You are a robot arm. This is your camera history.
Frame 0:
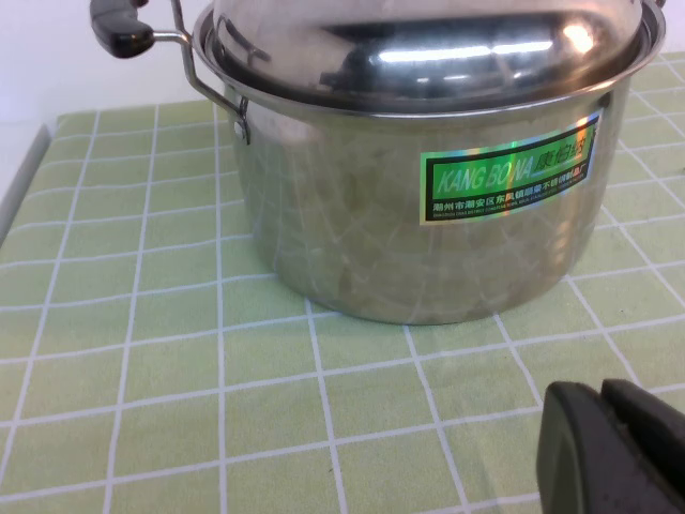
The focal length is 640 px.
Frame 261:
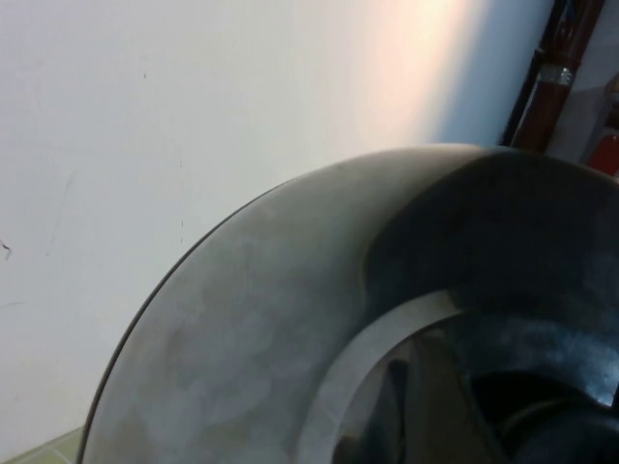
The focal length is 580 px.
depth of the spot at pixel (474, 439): 0.076 m
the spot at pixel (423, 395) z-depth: 0.089 m
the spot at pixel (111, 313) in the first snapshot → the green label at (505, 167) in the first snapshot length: 0.224 m
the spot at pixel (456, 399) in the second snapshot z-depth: 0.087 m
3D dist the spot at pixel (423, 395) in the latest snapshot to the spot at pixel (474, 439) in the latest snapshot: 0.013 m
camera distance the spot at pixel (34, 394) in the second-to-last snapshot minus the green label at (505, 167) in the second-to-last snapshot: 0.051 m
